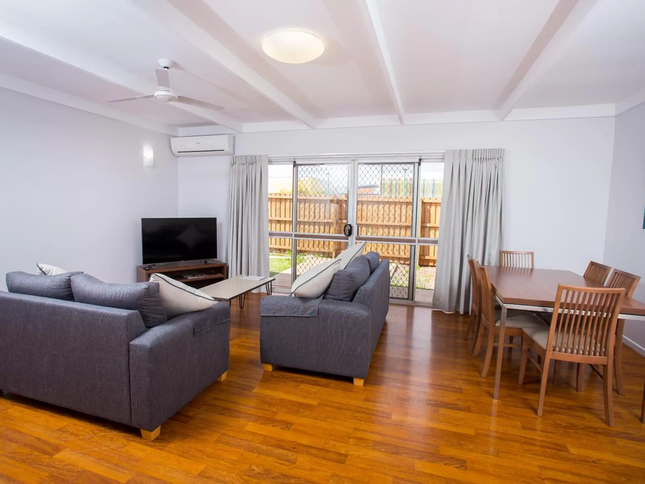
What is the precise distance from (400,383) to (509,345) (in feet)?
2.90

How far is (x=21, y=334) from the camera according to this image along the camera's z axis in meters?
2.18

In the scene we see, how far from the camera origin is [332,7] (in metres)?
2.19

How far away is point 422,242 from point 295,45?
3.28 meters

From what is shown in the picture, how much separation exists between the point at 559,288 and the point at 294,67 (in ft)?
8.81

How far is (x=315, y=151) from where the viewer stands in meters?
5.19

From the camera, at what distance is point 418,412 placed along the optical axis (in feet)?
7.94

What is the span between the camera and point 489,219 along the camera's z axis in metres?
4.53

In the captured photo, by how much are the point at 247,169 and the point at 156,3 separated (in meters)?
3.30

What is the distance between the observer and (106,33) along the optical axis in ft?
8.55

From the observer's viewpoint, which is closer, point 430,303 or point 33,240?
point 33,240

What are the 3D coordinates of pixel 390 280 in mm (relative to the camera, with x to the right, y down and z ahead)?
(962, 540, 5174)

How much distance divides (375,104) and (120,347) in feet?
12.1

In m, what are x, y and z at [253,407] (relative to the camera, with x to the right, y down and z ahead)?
(-0.46, 1.10, 2.40)

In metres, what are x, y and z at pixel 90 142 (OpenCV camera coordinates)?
(-2.76, -1.18, 4.21)

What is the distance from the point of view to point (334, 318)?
2.72 meters

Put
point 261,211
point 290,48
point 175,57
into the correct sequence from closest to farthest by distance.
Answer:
point 290,48
point 175,57
point 261,211

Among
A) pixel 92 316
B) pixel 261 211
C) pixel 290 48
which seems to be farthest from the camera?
pixel 261 211

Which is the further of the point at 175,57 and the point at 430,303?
the point at 430,303

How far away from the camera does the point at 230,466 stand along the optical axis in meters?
1.85

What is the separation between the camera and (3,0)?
2225 millimetres

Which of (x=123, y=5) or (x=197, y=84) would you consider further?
(x=197, y=84)

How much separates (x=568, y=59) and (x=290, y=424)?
11.2ft
